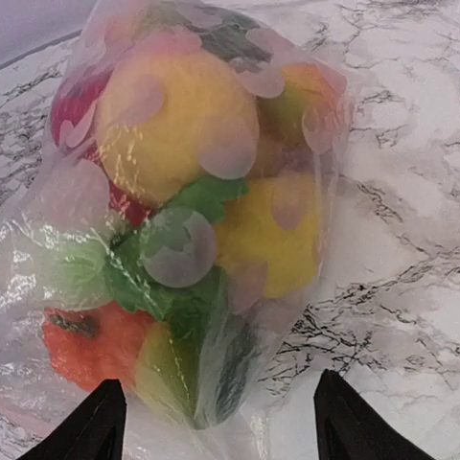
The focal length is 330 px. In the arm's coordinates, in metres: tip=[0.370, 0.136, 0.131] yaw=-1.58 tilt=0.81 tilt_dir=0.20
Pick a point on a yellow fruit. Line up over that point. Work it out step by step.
Yellow fruit: at (149, 157)
Going straight down, the gripper lands at: (254, 362)
Offset right in the image ≈ -0.024 m
Offset up in the image ≈ 0.080 m
Image right, in the arm's axes = (cos(yaw), sin(yaw)) = (cos(-1.58), sin(-1.58)) = (-0.009, -1.000)
Image up, in the arm's axes = (-sin(yaw), cos(yaw)) = (1.000, -0.009)
Move = offset right · image right + offset up · image up = -0.024 · (-0.009, -1.000) + 0.080 · (1.000, -0.009) = (0.080, 0.023) m
Target = tip + move = (0.370, 0.136) + (0.080, 0.023) = (0.450, 0.159) m
Length of the move = √(0.080² + 0.023²) = 0.083 m
Already lined up (within 0.02 m)? 0.083 ≥ 0.02, so no
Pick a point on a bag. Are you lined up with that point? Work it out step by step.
Bag: at (155, 114)
Going straight down, the gripper lands at: (254, 362)
Offset right in the image ≈ -0.021 m
Offset up in the image ≈ 0.095 m
Image right, in the arm's axes = (cos(yaw), sin(yaw)) = (cos(-1.58), sin(-1.58)) = (-0.009, -1.000)
Image up, in the arm's axes = (-sin(yaw), cos(yaw)) = (1.000, -0.009)
Move = offset right · image right + offset up · image up = -0.021 · (-0.009, -1.000) + 0.095 · (1.000, -0.009) = (0.095, 0.020) m
Target = tip + move = (0.370, 0.136) + (0.095, 0.020) = (0.465, 0.156) m
Length of the move = √(0.095² + 0.020²) = 0.097 m
Lined up (within 0.02 m)? 0.097 ≥ 0.02, so no
